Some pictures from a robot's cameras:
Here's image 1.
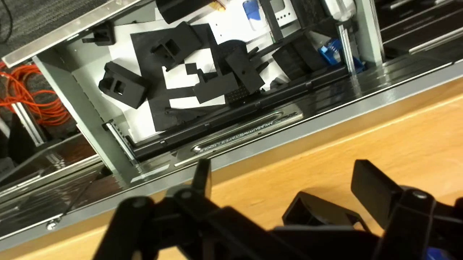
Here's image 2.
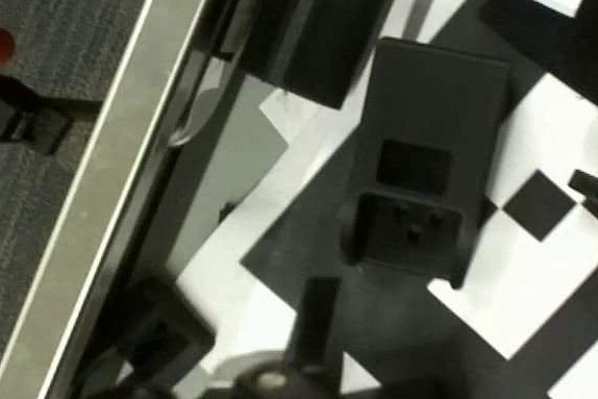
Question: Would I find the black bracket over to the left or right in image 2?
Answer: right

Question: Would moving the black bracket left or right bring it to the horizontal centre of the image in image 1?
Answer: right

